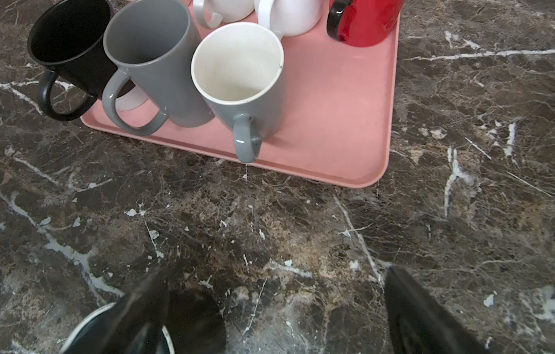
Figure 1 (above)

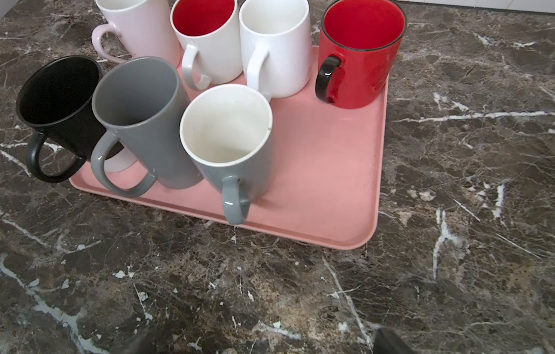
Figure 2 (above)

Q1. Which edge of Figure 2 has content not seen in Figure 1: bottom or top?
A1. Top.

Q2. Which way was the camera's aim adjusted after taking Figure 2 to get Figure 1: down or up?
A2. Down.

